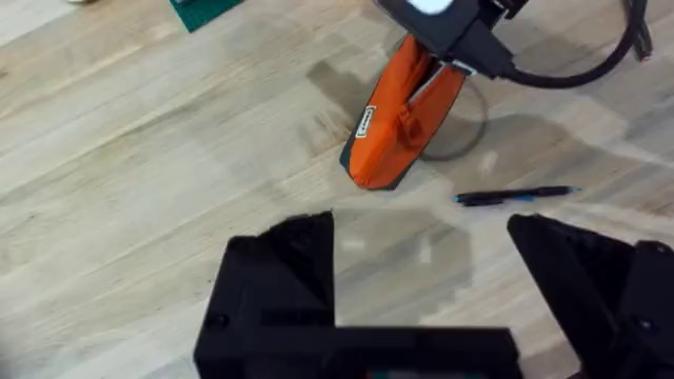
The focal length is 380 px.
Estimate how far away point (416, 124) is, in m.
0.391
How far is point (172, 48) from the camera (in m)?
0.489
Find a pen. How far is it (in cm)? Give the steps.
Location: (516, 195)
Opposite edges: (455, 200), (575, 191)
Span in pixels = sqrt((575 - 455)^2 + (200 - 191)^2) = 120 px
Real span: about 14.1 cm
Depth = focal length * real span / span in pixels = 380 * 14.1 / 120 = 44.6 cm
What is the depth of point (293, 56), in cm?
48.3
